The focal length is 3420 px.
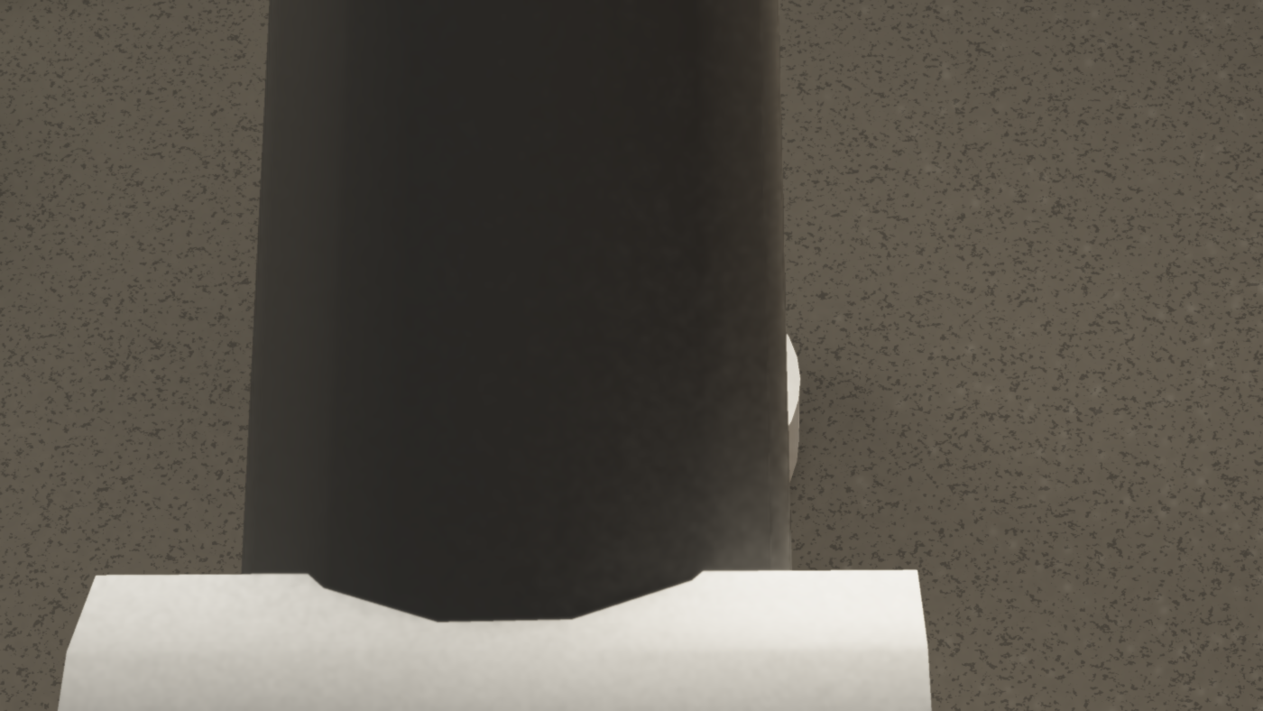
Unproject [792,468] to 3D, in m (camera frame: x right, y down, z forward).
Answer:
(0.047, 0.033, 0.994)

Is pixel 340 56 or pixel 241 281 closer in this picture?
pixel 340 56

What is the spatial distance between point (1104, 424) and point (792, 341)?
0.321 feet

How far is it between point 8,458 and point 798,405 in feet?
0.77

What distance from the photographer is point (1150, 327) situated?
1.04 m

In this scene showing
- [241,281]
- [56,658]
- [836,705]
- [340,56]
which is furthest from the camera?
[241,281]

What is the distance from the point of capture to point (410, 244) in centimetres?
33.0

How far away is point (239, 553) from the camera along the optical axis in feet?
3.24

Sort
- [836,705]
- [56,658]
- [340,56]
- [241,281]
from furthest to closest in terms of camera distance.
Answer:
[241,281]
[56,658]
[340,56]
[836,705]

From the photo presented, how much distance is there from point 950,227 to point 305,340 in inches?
29.36

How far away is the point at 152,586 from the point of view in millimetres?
320

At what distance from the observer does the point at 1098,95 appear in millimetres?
1106

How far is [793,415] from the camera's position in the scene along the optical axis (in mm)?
976

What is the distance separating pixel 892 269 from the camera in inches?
41.57

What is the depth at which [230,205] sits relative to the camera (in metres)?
1.08

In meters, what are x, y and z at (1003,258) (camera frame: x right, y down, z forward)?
(0.115, -0.030, 1.058)

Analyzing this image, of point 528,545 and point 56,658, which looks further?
point 56,658

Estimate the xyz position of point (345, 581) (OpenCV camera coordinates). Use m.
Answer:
(-0.027, 0.021, 0.319)

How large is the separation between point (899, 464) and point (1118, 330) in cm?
8.6

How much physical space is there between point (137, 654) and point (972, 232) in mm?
776

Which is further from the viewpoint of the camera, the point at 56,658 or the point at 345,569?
the point at 56,658

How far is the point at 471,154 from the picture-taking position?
332 millimetres

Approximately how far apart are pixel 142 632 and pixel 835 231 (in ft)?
2.52
